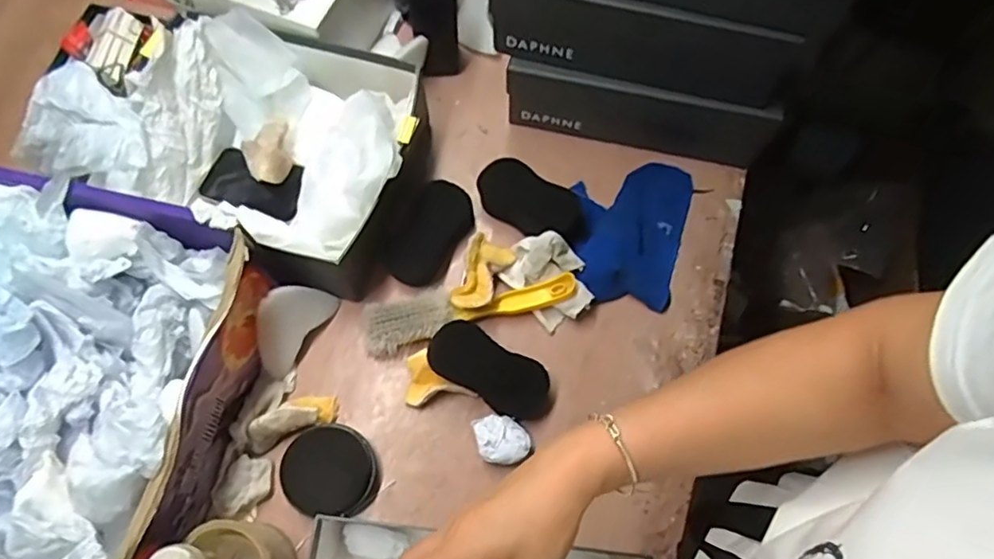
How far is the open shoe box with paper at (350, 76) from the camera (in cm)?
67.9
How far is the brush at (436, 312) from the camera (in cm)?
67.3
